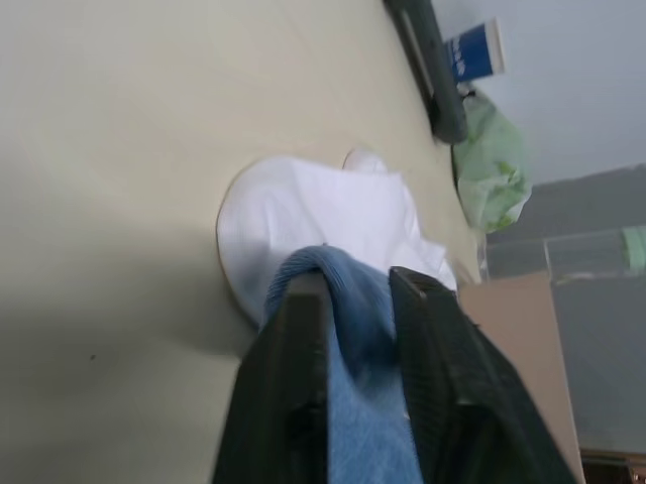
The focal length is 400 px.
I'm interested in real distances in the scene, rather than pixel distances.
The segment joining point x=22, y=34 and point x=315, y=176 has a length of 12.4 cm.
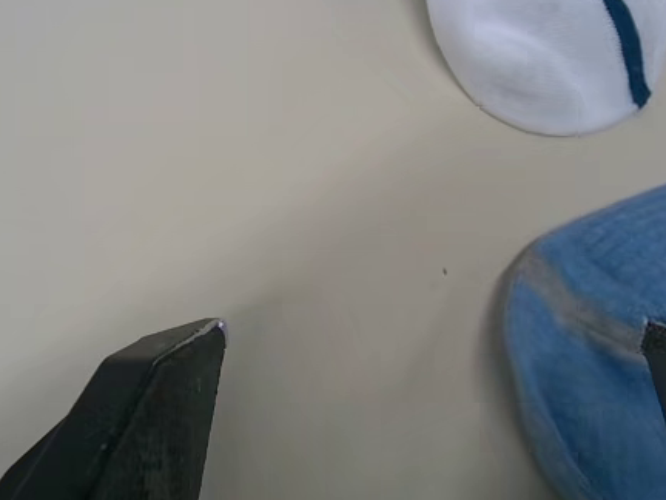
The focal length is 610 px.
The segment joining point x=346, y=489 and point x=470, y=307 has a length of 4.5 cm.
